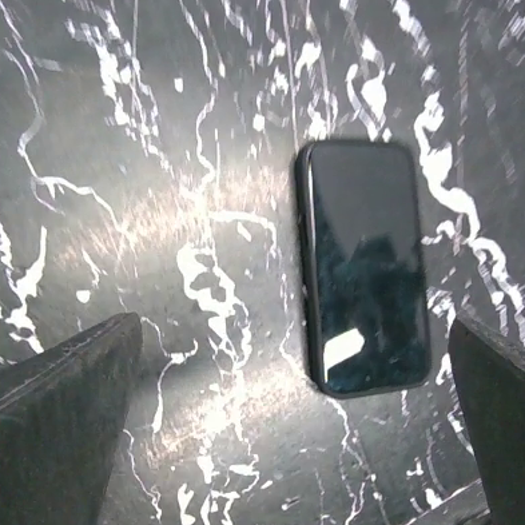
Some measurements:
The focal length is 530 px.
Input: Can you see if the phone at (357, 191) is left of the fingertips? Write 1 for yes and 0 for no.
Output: 0
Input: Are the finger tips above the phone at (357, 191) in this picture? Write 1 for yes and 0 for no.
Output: 0.
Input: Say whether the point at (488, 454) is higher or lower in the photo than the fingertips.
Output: The point at (488, 454) is lower in the photo.
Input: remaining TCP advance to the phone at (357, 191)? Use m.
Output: About 0.152m, forward only.
